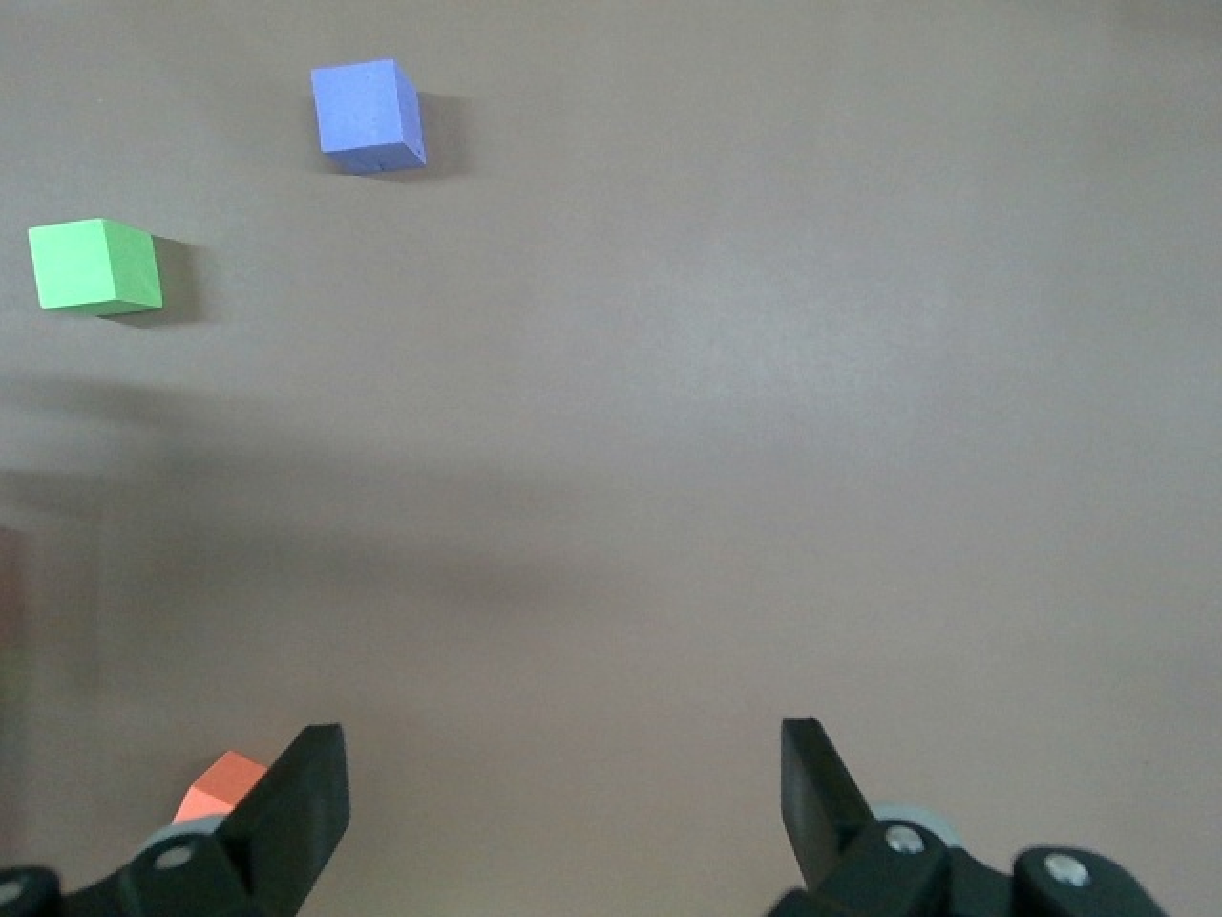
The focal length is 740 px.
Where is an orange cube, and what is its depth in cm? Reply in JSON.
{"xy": [224, 784], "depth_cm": 61.2}
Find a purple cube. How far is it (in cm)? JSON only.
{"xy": [365, 111], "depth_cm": 54.3}
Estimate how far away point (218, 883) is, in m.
0.10
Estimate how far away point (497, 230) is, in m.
0.60
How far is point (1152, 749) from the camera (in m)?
0.63
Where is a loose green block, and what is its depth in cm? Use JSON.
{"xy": [96, 266], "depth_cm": 54.3}
